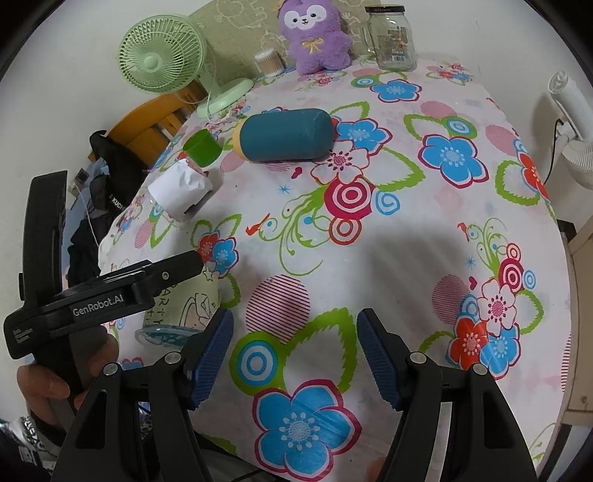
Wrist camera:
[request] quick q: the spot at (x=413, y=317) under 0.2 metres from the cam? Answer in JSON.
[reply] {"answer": true}
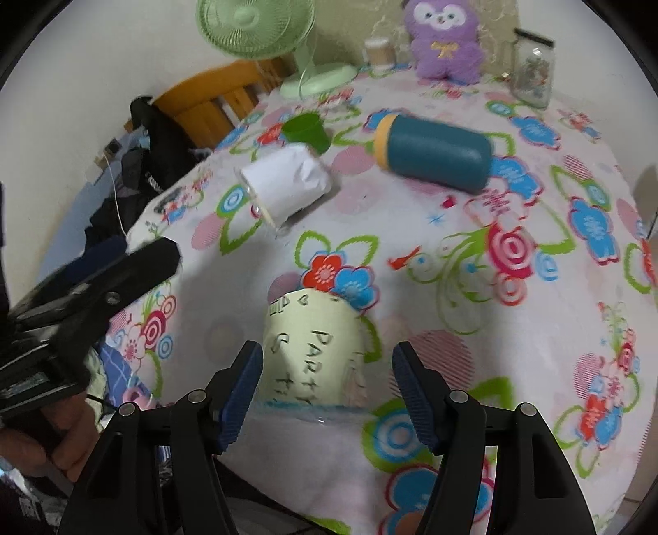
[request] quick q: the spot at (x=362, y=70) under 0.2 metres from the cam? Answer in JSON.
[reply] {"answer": false}
